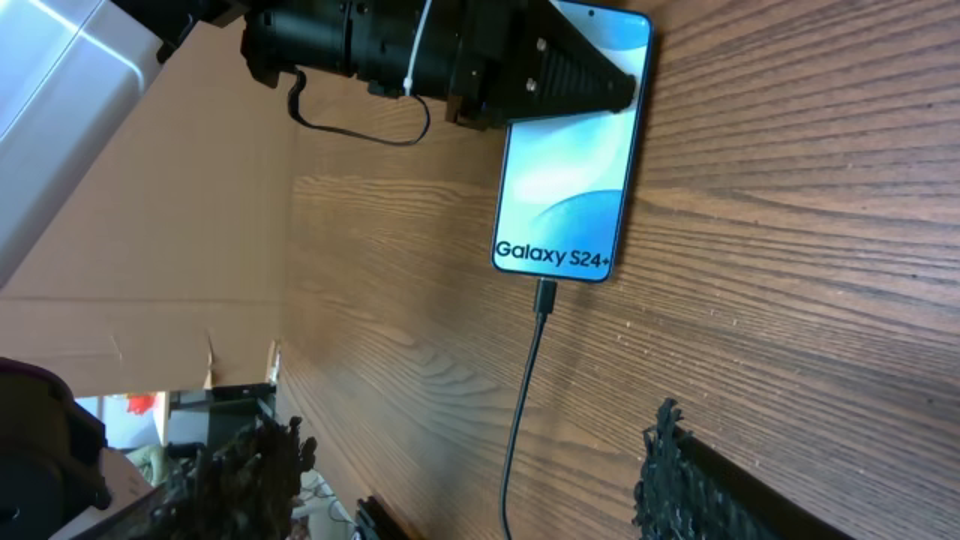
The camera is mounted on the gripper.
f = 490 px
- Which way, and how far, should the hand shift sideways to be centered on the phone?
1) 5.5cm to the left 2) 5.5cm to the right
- 2
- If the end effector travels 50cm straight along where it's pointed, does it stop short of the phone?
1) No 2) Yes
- 1
